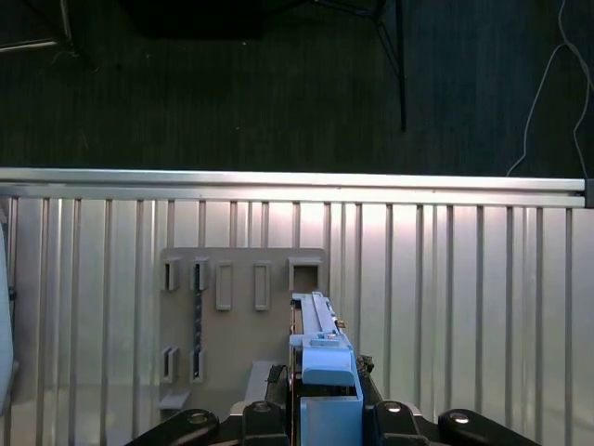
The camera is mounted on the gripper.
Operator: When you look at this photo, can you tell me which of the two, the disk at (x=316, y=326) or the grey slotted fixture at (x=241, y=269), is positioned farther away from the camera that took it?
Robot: The grey slotted fixture
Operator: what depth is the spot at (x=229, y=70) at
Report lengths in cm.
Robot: 128.3 cm
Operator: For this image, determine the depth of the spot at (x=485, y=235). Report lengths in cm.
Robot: 47.3 cm
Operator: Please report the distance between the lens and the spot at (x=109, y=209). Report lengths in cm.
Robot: 46.4 cm
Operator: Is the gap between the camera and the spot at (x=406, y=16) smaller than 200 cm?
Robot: Yes
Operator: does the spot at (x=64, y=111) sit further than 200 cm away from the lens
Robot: No
